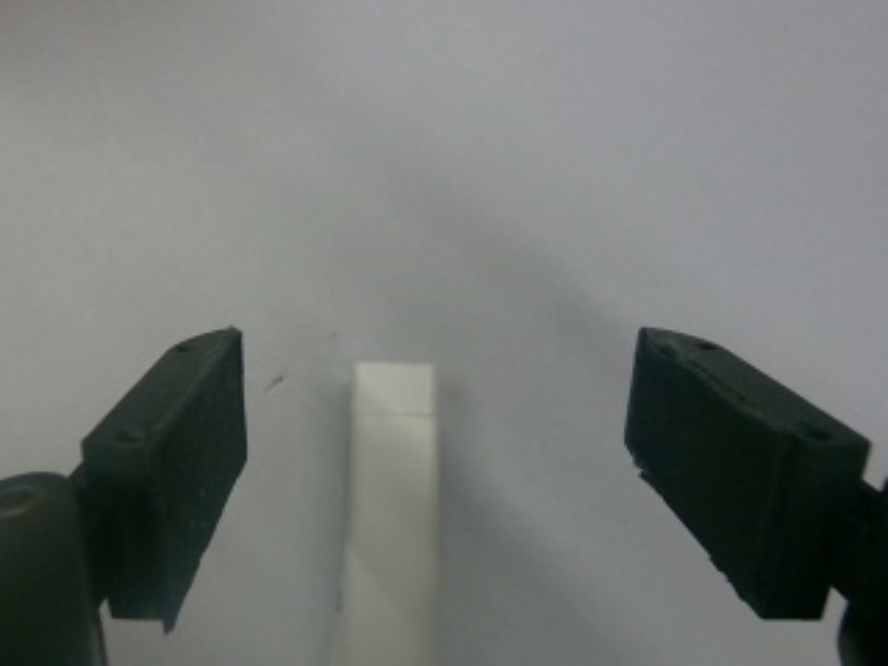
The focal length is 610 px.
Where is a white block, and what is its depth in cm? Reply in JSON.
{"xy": [392, 511], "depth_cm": 12.2}
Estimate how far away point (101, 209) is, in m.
0.162
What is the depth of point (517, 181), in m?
0.165
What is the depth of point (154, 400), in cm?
7.5
